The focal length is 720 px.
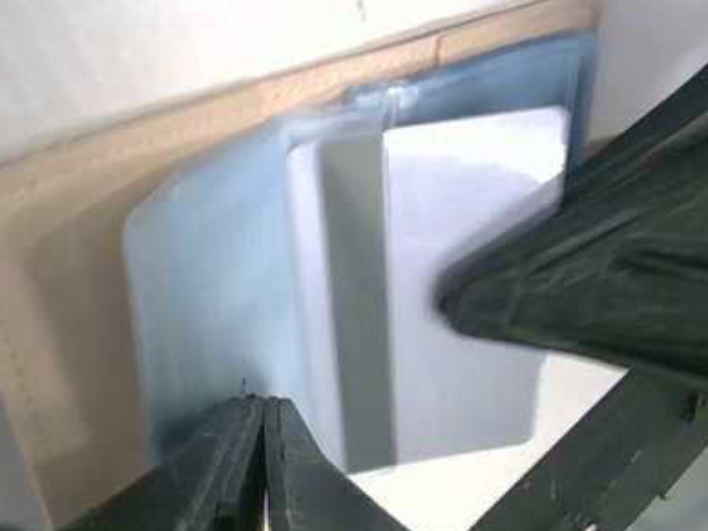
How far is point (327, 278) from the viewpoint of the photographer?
0.147 m

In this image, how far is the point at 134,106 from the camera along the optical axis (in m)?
0.111

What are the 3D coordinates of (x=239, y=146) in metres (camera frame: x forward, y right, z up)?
(0.123, -0.020, 0.020)

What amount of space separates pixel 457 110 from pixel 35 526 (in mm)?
117

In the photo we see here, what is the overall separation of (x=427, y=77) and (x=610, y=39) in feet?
0.246

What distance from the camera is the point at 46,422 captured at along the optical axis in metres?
0.116

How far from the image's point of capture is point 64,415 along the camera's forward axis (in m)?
0.118

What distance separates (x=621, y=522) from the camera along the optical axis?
359mm

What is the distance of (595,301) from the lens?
150 millimetres

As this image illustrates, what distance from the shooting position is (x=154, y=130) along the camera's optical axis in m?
0.114

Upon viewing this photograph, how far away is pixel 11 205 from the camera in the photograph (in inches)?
4.01

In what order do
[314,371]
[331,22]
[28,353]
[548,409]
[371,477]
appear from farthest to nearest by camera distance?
[548,409], [371,477], [314,371], [331,22], [28,353]

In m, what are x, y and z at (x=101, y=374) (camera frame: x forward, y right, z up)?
(0.120, -0.044, -0.019)

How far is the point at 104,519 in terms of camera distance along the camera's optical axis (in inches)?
3.00

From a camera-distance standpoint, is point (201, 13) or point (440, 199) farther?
point (440, 199)

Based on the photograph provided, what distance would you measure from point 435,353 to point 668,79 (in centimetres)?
12.3

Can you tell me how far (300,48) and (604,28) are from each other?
9.9 centimetres

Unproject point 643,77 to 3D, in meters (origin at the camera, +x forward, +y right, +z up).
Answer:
(0.216, 0.081, 0.053)

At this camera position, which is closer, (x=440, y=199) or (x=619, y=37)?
(x=440, y=199)

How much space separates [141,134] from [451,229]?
0.214 feet

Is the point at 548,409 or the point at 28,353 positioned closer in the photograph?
the point at 28,353

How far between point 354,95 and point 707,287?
7.9 centimetres

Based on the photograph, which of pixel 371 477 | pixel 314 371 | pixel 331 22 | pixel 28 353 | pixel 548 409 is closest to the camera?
pixel 28 353
